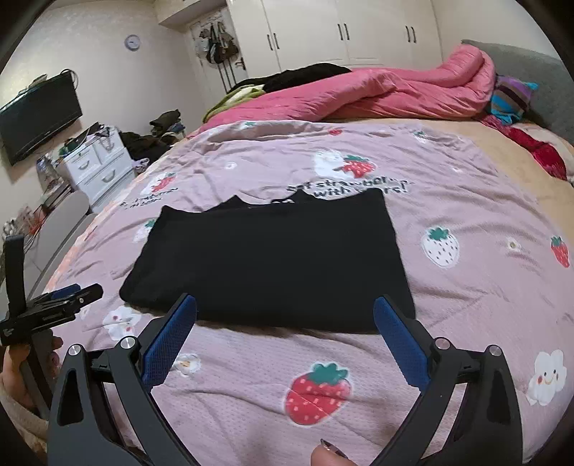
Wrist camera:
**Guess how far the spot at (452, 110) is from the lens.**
67 cm

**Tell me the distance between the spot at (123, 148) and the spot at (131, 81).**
105 cm

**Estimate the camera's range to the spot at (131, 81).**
149 cm

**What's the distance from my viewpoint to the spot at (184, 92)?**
237 cm

